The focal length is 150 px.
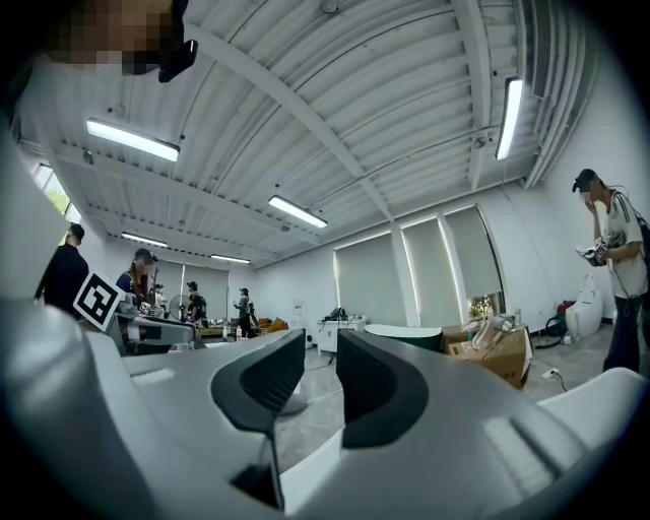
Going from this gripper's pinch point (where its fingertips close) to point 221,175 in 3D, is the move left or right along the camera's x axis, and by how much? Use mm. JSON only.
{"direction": "left", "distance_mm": 1719}

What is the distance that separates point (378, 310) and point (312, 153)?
3.467 meters

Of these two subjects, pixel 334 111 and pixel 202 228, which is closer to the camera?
pixel 334 111

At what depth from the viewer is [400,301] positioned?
10.333ft

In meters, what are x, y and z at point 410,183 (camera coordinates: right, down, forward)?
(1.822, -1.417, 2.766)

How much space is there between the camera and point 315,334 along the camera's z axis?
3.900 metres

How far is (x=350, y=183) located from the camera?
108.30 inches

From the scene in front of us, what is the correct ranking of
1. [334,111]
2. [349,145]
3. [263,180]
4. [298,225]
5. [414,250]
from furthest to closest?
[298,225] > [414,250] > [263,180] > [349,145] > [334,111]

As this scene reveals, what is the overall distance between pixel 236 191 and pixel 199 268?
369.1 centimetres

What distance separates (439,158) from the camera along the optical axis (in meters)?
2.139

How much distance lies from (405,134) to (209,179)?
3319 millimetres

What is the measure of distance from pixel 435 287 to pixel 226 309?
614.6 cm

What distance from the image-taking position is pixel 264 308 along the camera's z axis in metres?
5.093

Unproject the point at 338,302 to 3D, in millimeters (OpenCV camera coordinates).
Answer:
(421, 1335, 3921)

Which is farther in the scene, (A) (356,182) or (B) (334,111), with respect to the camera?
(A) (356,182)

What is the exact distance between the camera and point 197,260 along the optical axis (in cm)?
464.5

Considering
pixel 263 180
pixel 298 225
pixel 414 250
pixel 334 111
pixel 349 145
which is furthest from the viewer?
pixel 298 225

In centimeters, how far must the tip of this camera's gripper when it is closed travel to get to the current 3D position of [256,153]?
260.6

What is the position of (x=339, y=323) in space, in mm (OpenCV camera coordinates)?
(388, 1648, 3310)

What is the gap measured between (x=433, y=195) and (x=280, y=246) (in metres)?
4.687

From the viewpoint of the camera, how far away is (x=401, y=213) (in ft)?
10.956

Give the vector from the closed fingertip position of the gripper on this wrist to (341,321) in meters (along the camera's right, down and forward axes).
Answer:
(0.444, 1.556, 3.226)

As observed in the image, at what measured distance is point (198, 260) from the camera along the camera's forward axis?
4.664 metres

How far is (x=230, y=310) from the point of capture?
452.0cm

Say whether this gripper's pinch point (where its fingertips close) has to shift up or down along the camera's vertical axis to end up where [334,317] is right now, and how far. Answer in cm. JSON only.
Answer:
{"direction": "down", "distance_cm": 156.4}

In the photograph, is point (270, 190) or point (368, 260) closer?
point (270, 190)

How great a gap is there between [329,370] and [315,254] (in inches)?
122.96
